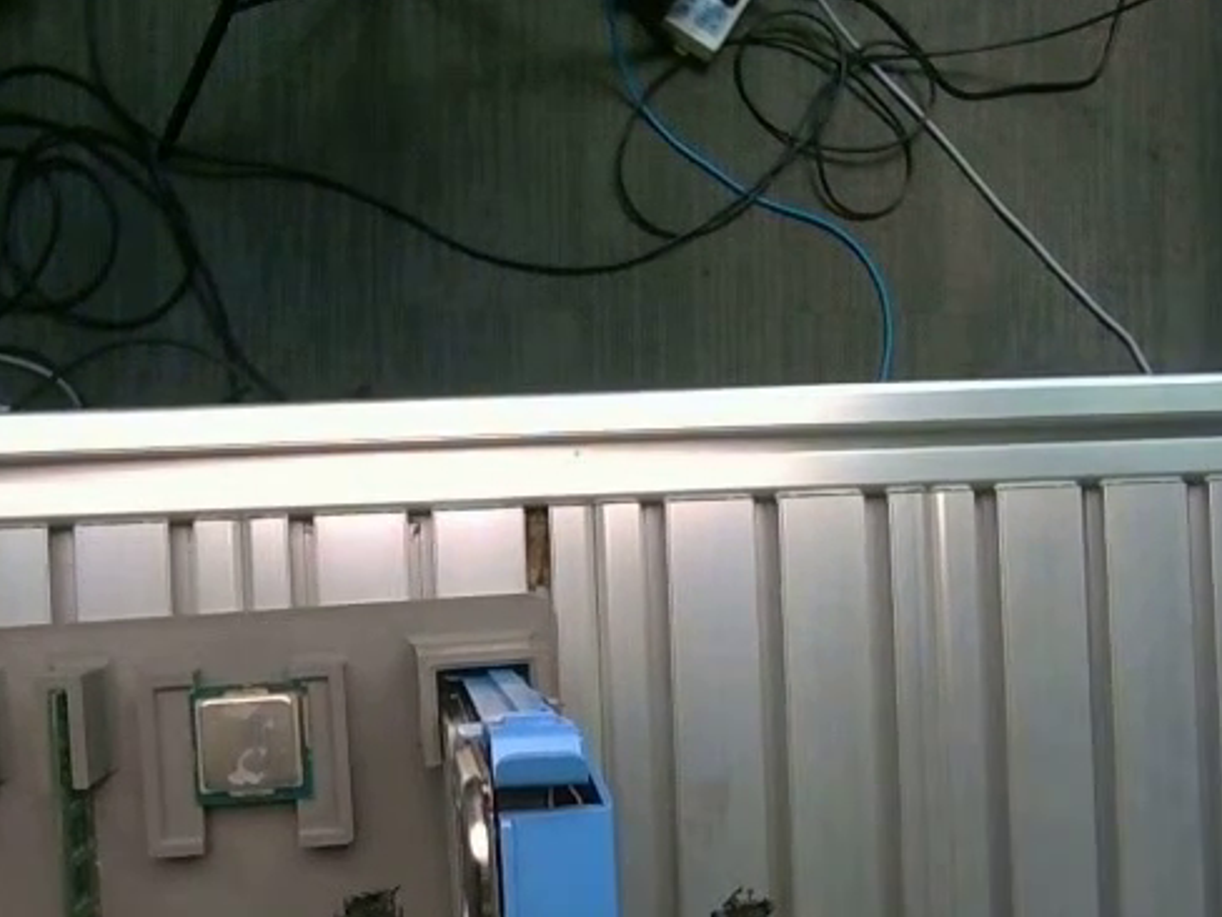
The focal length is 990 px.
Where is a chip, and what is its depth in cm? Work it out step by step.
Location: (249, 745)
Endpoints: (249, 687), (256, 799)
Apparent span = √((256 − 249)² + (799 − 687)²) = 112 px
True span ≈ 3.5 cm
Distance from the camera = focal length × true span / apparent span = 990 × 3.5 / 112 = 30.9 cm
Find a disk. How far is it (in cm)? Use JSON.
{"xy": [544, 820], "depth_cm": 17.5}
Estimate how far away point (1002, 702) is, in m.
0.345
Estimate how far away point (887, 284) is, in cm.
121.0
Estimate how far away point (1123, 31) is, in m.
1.224
